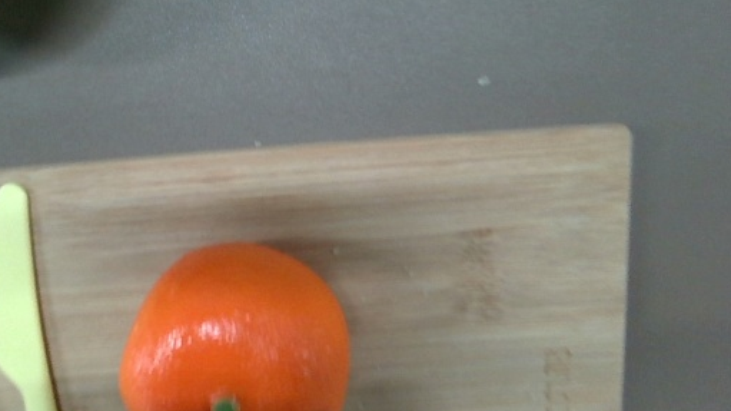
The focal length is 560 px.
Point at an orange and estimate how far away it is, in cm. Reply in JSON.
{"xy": [233, 374], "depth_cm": 15.4}
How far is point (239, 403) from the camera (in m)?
0.154
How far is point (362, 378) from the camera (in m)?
0.218
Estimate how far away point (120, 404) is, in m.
0.221
